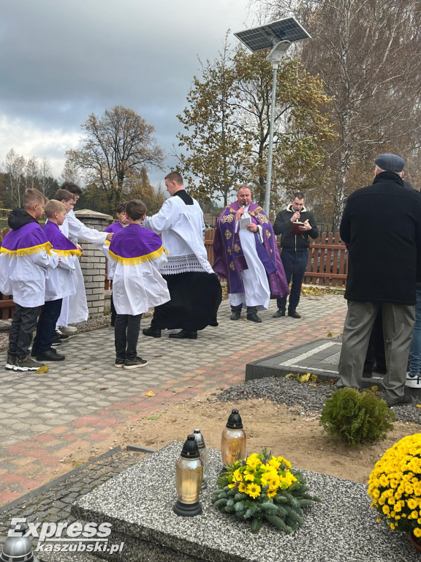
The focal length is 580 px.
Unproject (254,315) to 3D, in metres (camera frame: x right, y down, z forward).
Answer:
(0.80, 0.61, 10.44)

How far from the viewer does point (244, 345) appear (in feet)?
27.4

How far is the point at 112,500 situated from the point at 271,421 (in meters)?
2.11

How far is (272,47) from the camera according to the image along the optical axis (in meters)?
13.5

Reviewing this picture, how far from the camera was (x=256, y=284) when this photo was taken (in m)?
10.4

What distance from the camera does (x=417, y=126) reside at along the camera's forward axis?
30.3 m

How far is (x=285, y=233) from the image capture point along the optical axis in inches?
426

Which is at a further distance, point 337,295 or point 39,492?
point 337,295

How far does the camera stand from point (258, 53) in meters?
20.0

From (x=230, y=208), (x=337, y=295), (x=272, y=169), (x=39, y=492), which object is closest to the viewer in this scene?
(x=39, y=492)

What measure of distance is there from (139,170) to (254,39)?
34.6 m

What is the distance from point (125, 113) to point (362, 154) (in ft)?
81.4

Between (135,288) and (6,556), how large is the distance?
4.78 metres

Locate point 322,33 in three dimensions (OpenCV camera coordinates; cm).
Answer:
(471, -1039, 2427)

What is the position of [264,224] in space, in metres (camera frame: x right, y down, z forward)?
(1.00, -1.04, 10.56)

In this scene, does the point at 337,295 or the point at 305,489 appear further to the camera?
the point at 337,295

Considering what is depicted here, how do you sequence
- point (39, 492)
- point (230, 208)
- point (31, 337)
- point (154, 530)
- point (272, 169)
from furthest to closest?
point (272, 169) > point (230, 208) > point (31, 337) > point (39, 492) > point (154, 530)

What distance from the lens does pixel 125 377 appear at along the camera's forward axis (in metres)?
6.37

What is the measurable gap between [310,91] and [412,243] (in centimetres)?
1694

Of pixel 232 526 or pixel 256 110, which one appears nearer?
pixel 232 526

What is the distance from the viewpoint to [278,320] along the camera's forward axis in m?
10.7

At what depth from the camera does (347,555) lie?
2504 millimetres

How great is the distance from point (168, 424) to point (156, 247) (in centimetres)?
271
